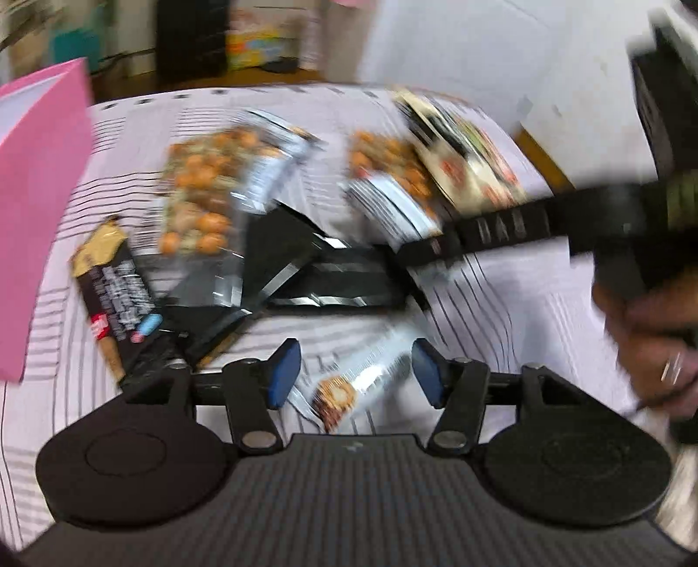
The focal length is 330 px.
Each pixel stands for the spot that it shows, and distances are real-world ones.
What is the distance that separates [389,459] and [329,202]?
0.827 ft

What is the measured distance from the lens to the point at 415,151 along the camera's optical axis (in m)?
0.311

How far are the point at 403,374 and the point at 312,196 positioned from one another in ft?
0.559

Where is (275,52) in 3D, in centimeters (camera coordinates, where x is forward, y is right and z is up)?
(141.3, -40.6, 114.4)

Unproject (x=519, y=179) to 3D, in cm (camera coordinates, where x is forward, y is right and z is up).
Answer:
(39.6, 22.9, 12.3)

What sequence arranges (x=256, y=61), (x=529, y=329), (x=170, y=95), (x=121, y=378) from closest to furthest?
1. (x=121, y=378)
2. (x=529, y=329)
3. (x=170, y=95)
4. (x=256, y=61)

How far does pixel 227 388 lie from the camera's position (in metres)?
0.085

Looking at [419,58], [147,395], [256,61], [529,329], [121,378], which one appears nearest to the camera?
[147,395]

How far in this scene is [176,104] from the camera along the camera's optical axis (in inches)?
13.47

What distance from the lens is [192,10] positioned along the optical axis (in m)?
0.913

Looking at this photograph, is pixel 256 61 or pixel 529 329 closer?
pixel 529 329

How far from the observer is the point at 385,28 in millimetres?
992

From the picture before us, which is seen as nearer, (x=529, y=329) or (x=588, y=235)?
(x=588, y=235)

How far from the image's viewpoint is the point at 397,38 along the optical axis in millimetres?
1039

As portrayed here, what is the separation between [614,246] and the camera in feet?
0.308

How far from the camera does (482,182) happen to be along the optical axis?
0.259m

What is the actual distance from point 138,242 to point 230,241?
0.234 feet

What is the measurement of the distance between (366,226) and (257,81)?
1.419 meters

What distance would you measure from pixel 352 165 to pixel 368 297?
13.6 centimetres

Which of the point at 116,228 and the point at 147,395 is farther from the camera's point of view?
the point at 116,228

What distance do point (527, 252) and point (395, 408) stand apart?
0.223 meters

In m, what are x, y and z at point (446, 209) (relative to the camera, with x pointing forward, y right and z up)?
(0.311, 0.092, 0.059)

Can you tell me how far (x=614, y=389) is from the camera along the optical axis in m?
0.238
